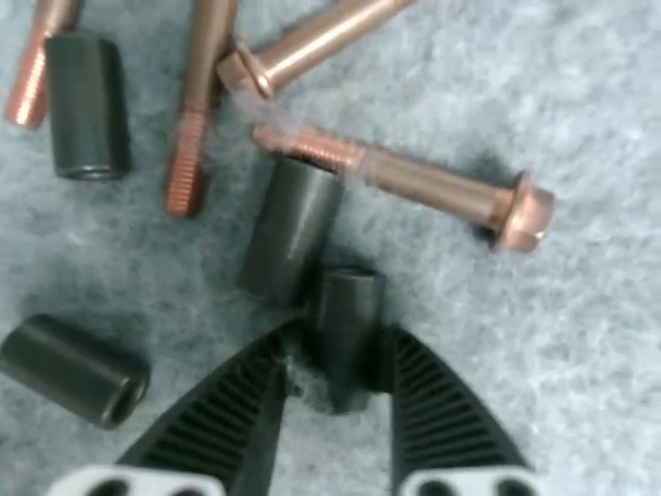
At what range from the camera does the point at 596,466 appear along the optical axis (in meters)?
0.117

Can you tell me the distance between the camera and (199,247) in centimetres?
12.6

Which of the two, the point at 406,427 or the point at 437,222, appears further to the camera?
the point at 437,222

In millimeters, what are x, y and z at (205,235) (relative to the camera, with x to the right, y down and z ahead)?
(-37, -4, 126)

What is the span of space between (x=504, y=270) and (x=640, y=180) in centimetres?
3.9

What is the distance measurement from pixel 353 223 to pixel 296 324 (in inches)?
1.17

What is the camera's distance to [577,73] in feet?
0.379

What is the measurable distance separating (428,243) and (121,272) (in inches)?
3.30

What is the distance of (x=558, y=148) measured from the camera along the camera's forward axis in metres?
0.116

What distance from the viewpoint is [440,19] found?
0.389 ft

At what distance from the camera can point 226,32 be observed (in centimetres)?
11.6

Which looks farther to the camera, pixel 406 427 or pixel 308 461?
pixel 308 461

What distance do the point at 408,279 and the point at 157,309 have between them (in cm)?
6.9

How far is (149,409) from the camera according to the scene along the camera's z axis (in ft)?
0.425

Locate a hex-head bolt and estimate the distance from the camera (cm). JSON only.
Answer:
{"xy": [435, 186], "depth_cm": 11.2}

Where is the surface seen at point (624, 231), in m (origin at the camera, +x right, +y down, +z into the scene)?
(0.069, -0.004, 0.115)

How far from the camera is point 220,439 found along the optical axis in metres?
0.085
